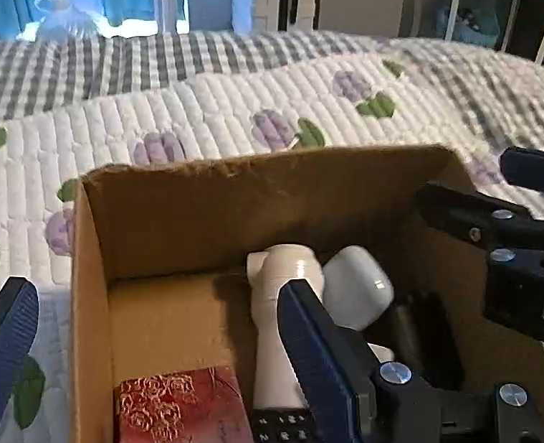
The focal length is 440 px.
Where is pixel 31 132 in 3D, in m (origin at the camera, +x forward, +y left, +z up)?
(0.342, 0.211, 0.077)

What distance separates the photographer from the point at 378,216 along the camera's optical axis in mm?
296

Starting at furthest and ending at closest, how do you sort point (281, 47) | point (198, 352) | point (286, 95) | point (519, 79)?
point (519, 79) > point (281, 47) > point (286, 95) > point (198, 352)

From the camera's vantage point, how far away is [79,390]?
0.138 m

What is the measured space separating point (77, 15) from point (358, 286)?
144.4 centimetres

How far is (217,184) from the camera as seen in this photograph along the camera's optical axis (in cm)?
22.0

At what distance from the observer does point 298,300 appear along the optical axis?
105 millimetres

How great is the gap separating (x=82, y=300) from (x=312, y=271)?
0.148m

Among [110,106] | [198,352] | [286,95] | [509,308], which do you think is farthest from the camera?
[286,95]

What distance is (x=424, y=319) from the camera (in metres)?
0.264

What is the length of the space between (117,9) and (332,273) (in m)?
2.082

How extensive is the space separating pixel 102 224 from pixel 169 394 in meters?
0.101

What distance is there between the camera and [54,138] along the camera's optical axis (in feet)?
1.120

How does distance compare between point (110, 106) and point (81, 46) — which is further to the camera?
point (81, 46)

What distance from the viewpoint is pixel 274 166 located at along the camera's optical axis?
0.737 ft

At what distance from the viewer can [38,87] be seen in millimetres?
384

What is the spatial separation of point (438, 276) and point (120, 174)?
0.687 feet

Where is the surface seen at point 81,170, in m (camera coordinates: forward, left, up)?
(0.326, 0.151, 0.040)

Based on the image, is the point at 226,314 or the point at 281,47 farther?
the point at 281,47

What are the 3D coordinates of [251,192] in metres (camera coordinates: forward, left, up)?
(0.234, 0.011, 0.015)

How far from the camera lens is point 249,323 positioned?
27.9cm

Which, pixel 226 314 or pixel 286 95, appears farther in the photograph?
pixel 286 95

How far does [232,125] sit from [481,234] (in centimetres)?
27.2
